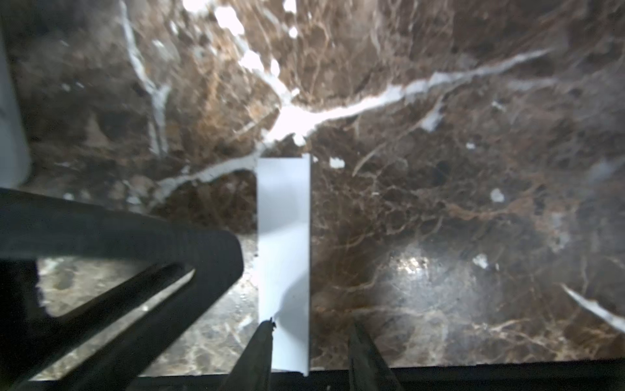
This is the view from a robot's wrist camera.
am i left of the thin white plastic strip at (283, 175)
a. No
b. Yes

a. No

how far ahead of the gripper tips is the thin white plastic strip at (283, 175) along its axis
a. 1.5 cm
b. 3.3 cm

b. 3.3 cm

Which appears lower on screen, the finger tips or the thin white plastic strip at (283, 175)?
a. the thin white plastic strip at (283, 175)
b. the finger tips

b. the finger tips

